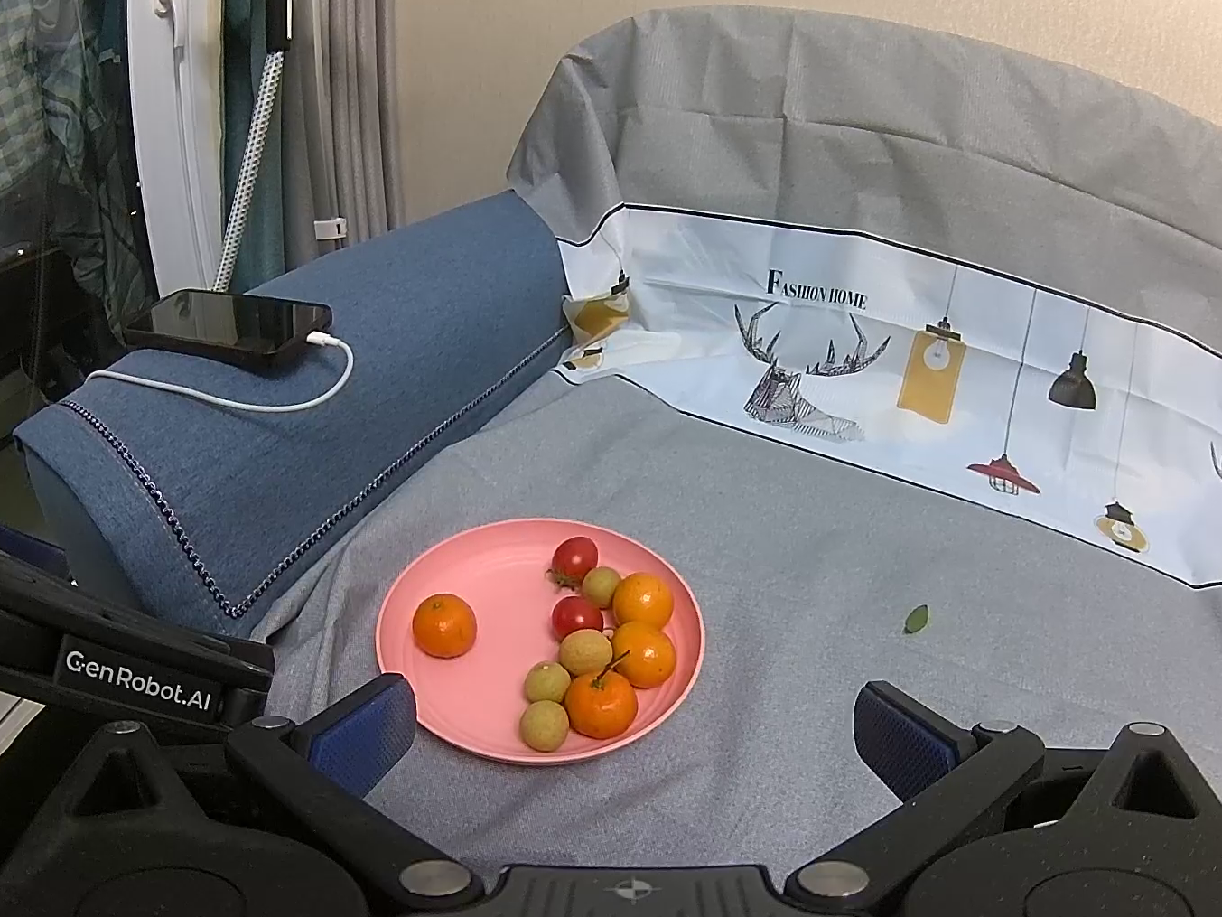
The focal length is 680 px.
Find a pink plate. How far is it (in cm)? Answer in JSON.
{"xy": [469, 699], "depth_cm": 37.4}
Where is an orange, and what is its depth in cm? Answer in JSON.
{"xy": [443, 626], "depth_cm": 38.5}
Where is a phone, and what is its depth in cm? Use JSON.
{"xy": [253, 332], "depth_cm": 38.1}
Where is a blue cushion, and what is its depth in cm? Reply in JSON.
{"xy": [213, 508], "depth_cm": 33.6}
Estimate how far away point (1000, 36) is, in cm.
58.1
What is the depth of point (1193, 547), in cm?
51.5
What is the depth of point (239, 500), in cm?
35.3
